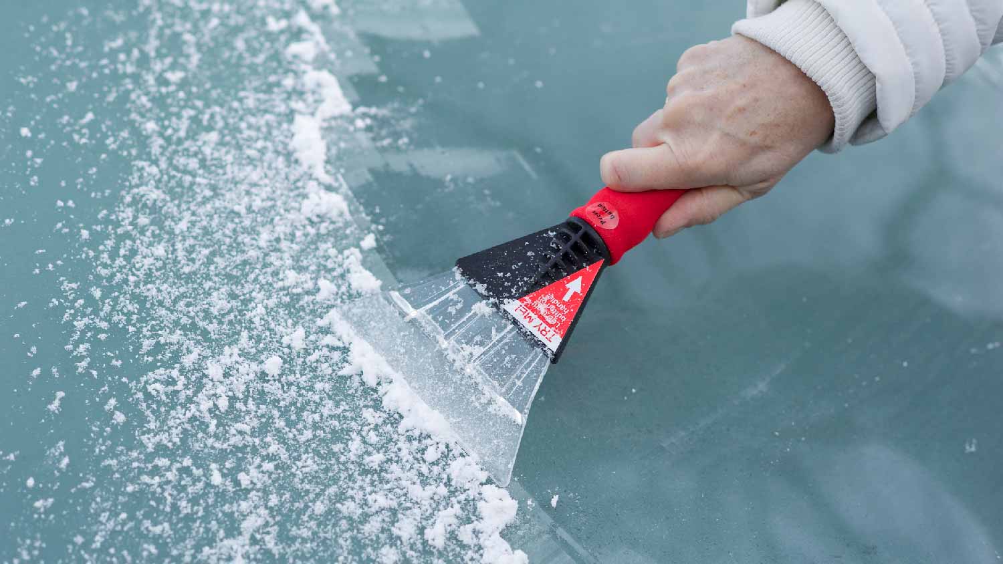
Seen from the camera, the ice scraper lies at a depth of 0.458 m.
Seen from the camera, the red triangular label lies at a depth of 0.455 m.
